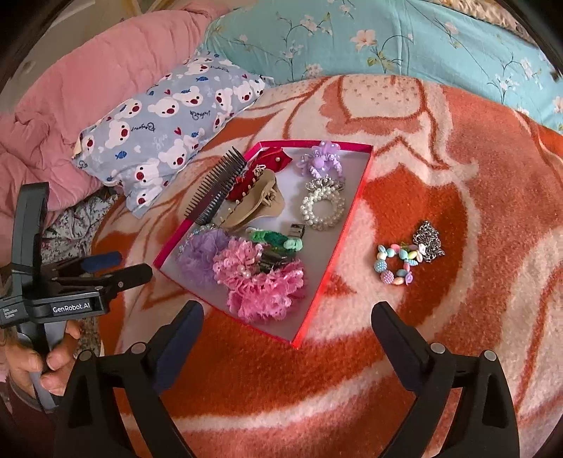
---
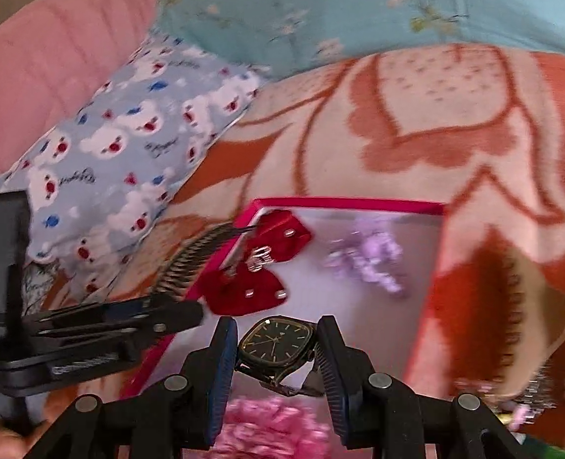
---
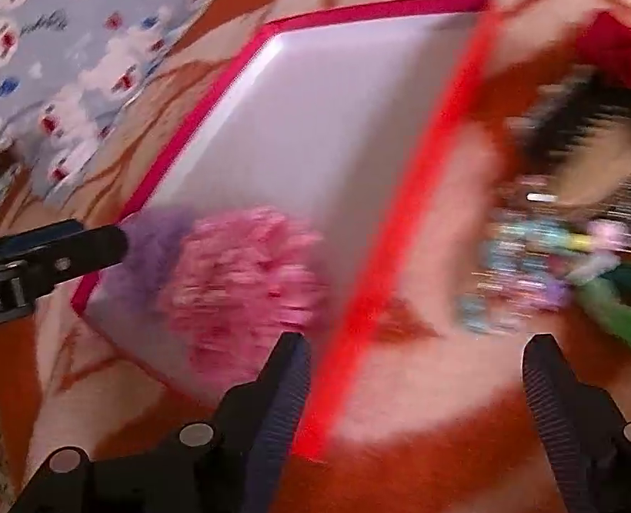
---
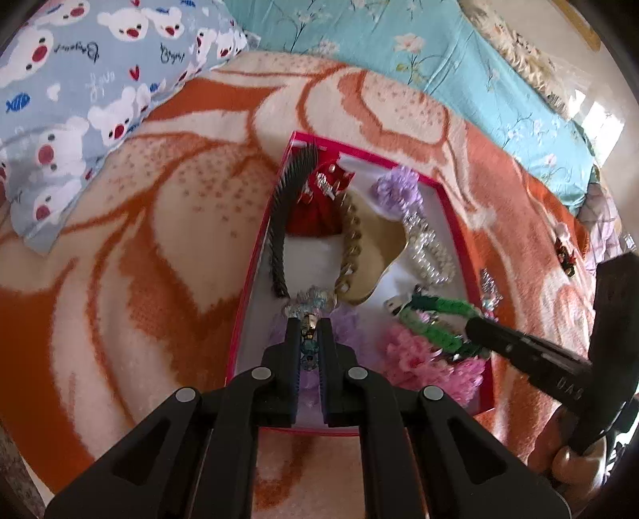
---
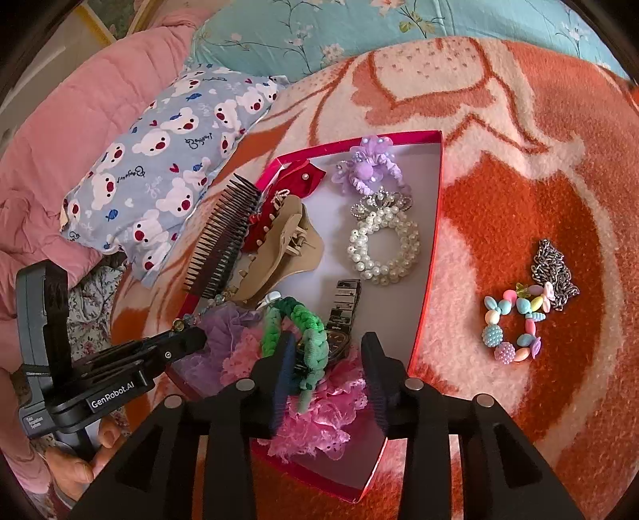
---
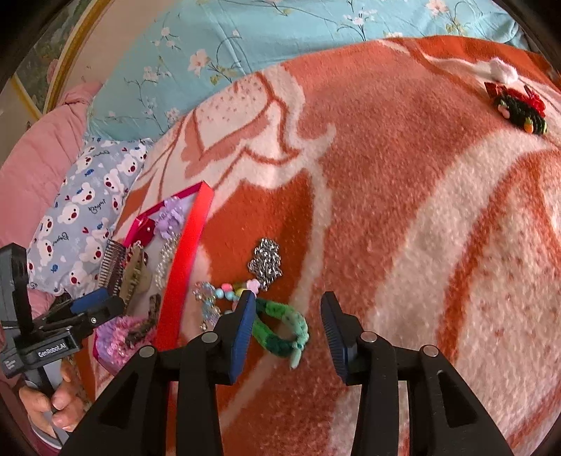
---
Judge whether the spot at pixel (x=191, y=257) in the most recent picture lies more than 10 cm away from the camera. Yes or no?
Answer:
Yes
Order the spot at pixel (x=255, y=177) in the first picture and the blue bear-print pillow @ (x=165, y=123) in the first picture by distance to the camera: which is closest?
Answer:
spot at pixel (x=255, y=177) in the first picture
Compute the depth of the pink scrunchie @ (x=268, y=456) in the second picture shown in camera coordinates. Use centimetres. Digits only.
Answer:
13.7
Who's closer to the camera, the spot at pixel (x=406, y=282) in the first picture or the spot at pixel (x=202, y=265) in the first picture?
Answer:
spot at pixel (x=406, y=282) in the first picture
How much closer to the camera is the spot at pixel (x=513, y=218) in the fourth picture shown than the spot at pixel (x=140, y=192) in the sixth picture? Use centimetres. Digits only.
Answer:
11.9
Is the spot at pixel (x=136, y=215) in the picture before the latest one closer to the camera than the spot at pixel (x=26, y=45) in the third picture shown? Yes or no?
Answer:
Yes
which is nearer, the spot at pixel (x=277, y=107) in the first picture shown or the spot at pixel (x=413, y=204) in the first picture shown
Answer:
spot at pixel (x=413, y=204) in the first picture shown
